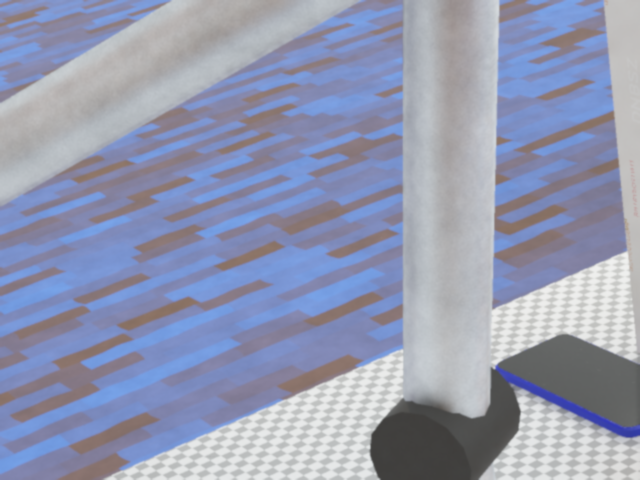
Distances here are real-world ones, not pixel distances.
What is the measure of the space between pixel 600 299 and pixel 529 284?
68.85 inches

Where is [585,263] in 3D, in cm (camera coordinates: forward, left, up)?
(323.9, -46.2, -4.1)

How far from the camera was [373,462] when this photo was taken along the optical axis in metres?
1.063

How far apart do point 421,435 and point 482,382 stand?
4.5 cm

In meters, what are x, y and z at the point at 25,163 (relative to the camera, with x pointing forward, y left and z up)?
(1.013, 0.160, 0.042)

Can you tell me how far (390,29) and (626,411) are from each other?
139.94 inches

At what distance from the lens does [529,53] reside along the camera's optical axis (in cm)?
439.6

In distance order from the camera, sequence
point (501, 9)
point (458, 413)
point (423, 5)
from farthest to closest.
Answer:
point (501, 9), point (458, 413), point (423, 5)

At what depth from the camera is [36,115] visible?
1.002m

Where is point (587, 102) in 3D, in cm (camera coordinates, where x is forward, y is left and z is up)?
(401.4, -57.7, 29.6)

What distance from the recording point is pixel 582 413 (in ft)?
4.186

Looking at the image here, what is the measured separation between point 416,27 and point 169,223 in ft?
9.171

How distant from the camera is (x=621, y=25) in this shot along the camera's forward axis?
1.247 meters

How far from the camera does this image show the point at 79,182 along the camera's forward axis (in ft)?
13.213

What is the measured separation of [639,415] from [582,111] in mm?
2760

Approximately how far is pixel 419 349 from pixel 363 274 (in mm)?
2311

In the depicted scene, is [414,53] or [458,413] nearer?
[414,53]

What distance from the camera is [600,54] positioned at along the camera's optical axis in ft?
14.133

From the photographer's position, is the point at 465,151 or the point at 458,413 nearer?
the point at 465,151

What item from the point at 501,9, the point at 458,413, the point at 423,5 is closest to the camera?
the point at 423,5

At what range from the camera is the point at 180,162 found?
159.42 inches

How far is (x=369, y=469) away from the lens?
125.9 centimetres
